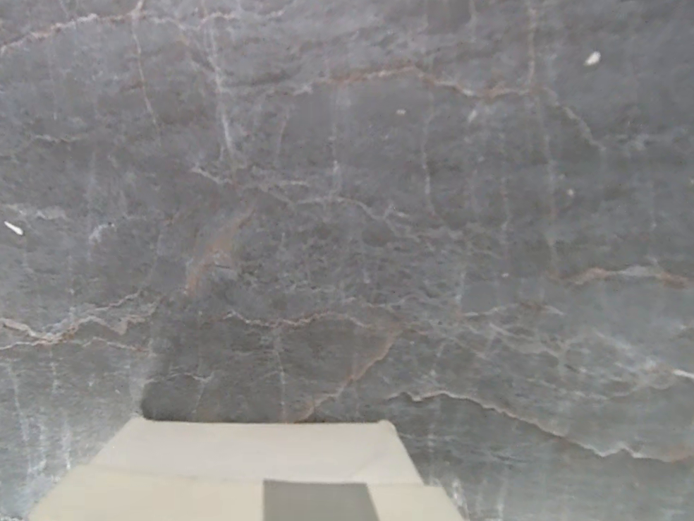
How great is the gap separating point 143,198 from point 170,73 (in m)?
0.030

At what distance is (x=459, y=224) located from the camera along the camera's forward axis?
128 mm

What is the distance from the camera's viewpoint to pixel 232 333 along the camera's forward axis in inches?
4.89

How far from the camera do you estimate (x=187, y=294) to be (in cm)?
12.3

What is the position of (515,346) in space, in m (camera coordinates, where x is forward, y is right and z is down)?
(0.131, 0.042, 0.022)

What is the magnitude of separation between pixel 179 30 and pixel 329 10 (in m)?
0.037

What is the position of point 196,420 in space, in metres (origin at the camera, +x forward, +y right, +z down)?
(0.124, -0.042, 0.042)

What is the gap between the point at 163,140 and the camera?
12.1 centimetres

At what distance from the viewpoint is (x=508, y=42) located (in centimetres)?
12.7

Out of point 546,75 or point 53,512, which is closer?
point 53,512

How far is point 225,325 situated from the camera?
0.407 feet

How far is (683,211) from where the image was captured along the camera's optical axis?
0.436 ft

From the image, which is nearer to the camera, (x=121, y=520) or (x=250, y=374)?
(x=121, y=520)

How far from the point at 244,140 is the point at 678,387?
0.124 meters

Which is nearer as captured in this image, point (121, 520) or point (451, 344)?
point (121, 520)

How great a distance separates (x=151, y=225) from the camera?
12.1 cm

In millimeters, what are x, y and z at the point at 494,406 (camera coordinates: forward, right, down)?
(131, 37, 36)

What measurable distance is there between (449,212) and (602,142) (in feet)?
0.122

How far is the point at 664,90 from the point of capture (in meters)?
0.131

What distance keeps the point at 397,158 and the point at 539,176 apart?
1.34 inches

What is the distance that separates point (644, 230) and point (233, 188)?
10.1cm
